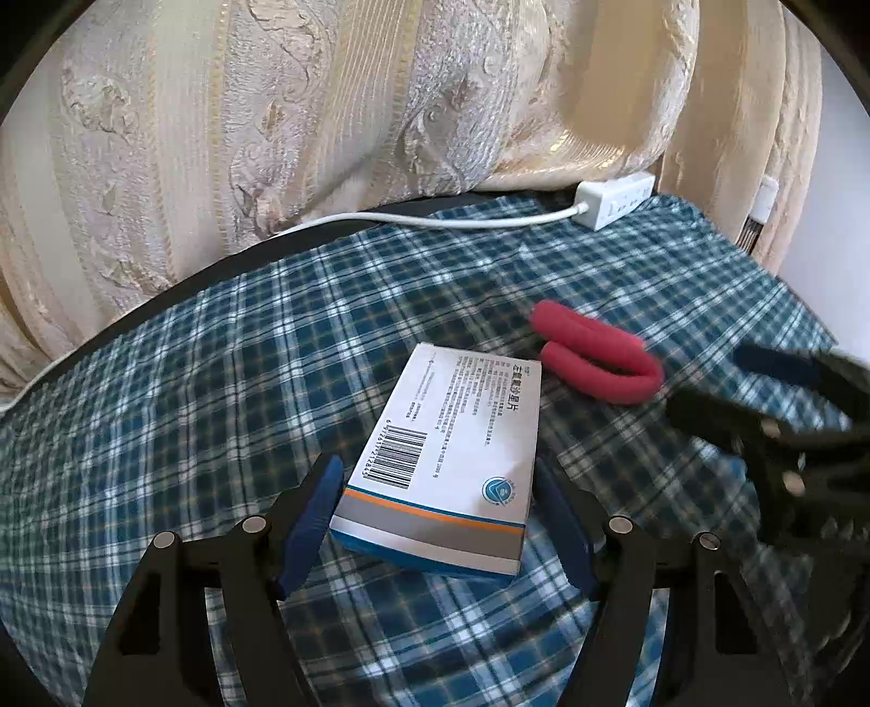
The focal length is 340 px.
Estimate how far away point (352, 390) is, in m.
0.175
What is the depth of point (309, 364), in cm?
18.6
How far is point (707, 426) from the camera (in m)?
0.086
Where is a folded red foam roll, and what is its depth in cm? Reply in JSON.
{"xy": [596, 361], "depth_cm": 16.9}
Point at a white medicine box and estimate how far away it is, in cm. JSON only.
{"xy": [452, 457], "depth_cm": 11.3}
